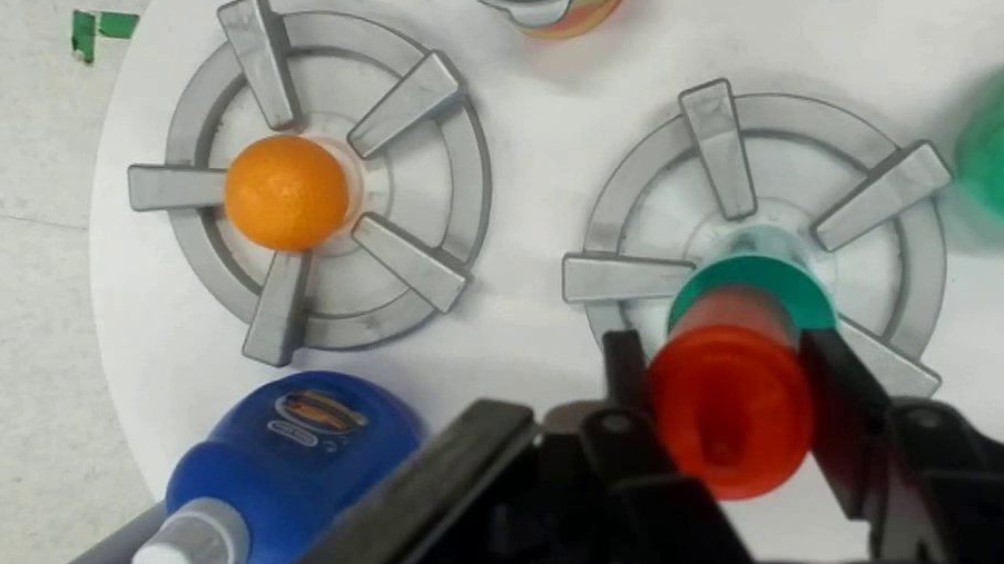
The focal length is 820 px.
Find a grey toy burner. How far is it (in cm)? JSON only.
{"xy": [355, 88], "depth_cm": 32.0}
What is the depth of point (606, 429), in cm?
12.2
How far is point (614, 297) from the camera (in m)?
0.299
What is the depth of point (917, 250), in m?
0.300
